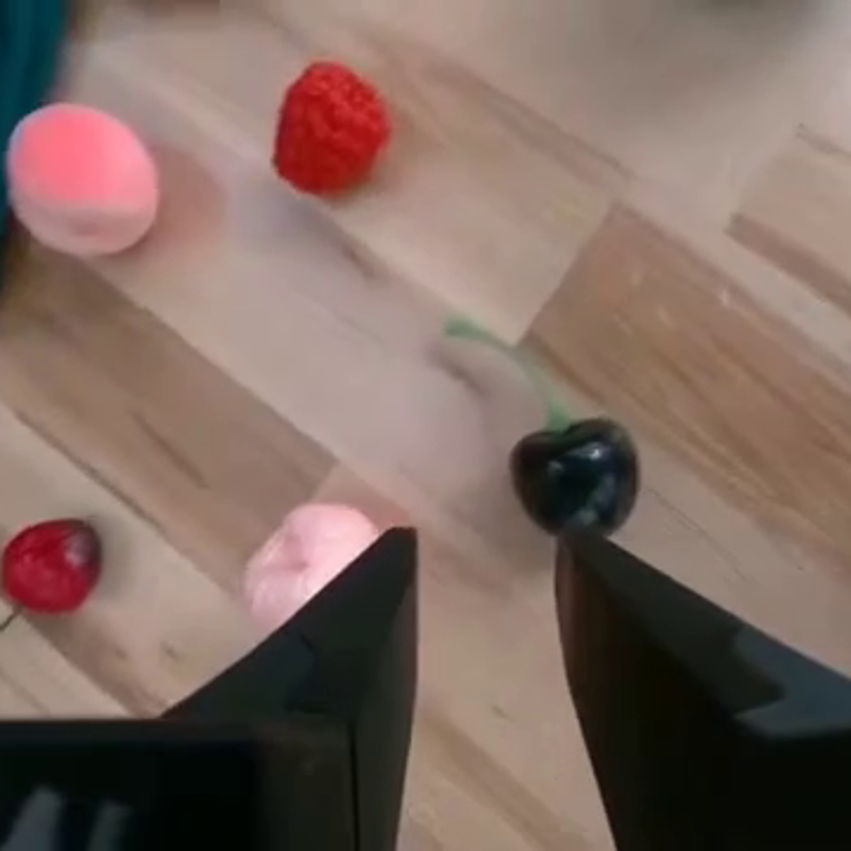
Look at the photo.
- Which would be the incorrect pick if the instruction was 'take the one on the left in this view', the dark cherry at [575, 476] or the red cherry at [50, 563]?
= the dark cherry
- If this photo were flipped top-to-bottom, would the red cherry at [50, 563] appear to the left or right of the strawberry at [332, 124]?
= left
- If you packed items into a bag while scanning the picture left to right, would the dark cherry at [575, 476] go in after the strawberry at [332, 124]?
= yes
